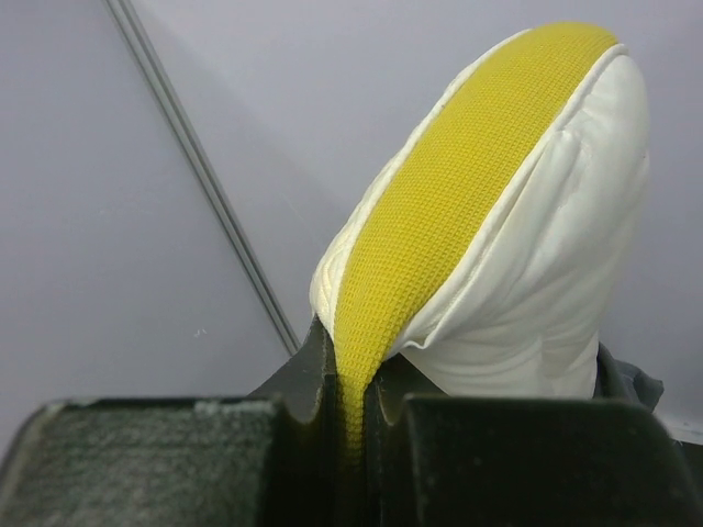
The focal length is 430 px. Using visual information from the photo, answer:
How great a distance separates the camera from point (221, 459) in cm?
3.2

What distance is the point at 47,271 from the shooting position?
0.662 meters

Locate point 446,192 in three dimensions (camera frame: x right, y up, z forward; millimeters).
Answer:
(22, 18, 105)

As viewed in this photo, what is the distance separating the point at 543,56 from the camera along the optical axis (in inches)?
4.81

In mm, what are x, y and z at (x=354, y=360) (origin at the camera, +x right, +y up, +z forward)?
(0, -20, 91)

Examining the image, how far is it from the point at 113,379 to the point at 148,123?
468 mm

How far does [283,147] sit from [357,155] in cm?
14.9

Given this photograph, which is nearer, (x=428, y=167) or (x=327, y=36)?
(x=428, y=167)

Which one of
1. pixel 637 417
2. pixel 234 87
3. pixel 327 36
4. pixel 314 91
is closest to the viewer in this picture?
pixel 637 417

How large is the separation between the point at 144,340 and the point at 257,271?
0.962 ft

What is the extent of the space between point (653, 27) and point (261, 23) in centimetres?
51.1

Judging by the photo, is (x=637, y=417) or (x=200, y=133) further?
(x=200, y=133)

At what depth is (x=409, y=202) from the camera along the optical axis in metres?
0.106

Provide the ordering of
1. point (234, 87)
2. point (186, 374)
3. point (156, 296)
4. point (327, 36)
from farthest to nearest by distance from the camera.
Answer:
1. point (186, 374)
2. point (156, 296)
3. point (234, 87)
4. point (327, 36)

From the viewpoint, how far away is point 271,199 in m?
0.856

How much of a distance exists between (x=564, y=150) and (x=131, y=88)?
0.846 meters

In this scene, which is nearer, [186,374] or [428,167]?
[428,167]

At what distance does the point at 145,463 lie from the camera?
32 mm

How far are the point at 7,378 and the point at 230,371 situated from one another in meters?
0.419

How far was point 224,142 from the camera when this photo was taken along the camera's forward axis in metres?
0.826

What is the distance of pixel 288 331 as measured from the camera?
3.586ft

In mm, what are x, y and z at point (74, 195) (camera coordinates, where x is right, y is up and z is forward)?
(-457, 117, 690)

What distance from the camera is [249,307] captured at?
1.012 m
